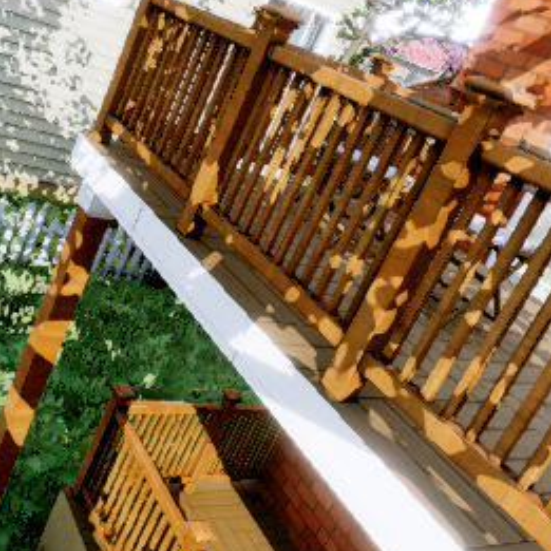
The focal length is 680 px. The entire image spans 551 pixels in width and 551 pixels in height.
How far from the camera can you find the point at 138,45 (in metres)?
3.71

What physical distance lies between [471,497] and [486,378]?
1035mm

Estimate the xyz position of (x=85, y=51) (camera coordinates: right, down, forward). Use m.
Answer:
(-3.54, -4.18, 11.81)

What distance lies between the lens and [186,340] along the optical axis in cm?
1056

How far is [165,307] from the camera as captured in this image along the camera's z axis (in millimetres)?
11224

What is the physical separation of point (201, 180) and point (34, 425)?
5.00 m

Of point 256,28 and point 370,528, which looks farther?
point 256,28

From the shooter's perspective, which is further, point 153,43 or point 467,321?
point 153,43

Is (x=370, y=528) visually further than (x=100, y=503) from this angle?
No

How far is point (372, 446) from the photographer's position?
2.22 meters

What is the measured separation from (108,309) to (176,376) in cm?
153

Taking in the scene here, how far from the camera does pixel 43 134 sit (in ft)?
40.0

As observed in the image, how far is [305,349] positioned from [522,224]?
92cm

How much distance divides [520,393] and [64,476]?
5.01m

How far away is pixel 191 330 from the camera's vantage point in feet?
35.5

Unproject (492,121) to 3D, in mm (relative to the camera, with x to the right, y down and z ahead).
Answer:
(603, -456, 2073)

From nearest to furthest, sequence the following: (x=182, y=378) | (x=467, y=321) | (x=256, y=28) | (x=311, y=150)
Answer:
1. (x=467, y=321)
2. (x=311, y=150)
3. (x=256, y=28)
4. (x=182, y=378)

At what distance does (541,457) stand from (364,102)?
3.89 feet

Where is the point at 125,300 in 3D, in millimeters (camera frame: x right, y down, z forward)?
(-2379, 384, 10493)

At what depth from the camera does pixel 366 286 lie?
2367mm

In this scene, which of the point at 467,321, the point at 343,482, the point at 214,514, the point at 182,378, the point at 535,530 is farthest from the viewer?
the point at 182,378

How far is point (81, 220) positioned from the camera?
159 inches

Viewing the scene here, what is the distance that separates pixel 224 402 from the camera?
607 cm
